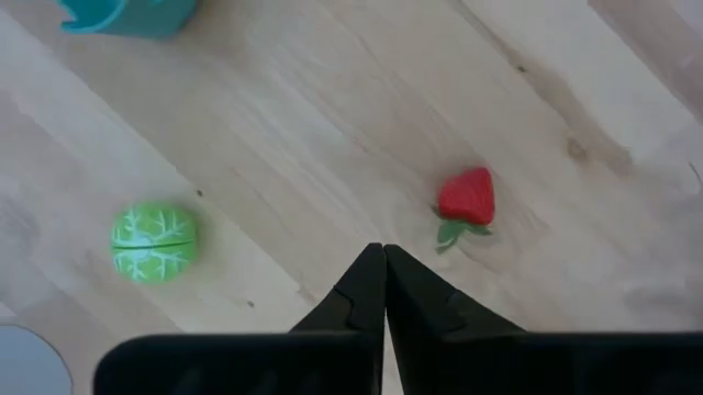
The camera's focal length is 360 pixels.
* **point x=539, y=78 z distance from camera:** 0.195 m.
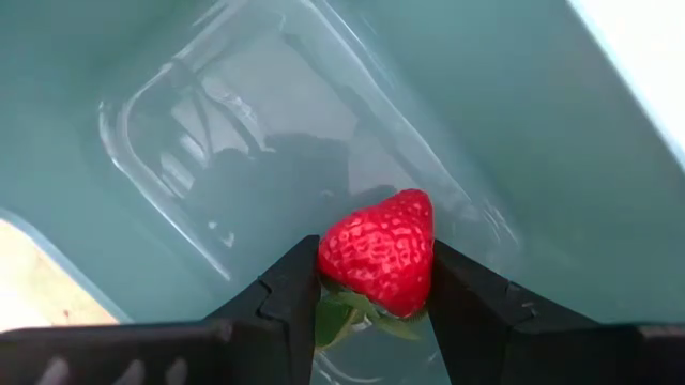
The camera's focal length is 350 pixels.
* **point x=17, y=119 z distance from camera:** 0.102 m.
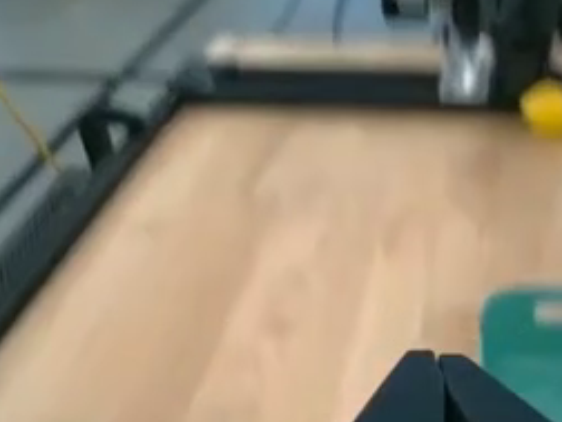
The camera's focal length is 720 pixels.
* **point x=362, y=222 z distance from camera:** 0.613 m.
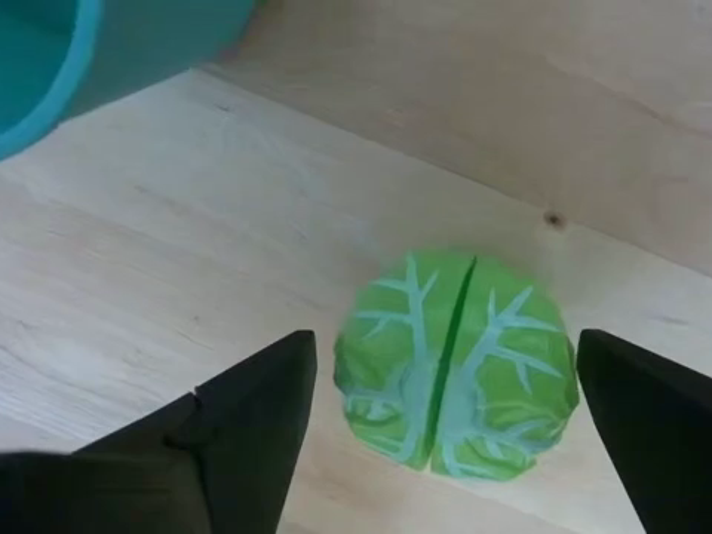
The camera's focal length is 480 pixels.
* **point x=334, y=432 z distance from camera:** 0.153 m.
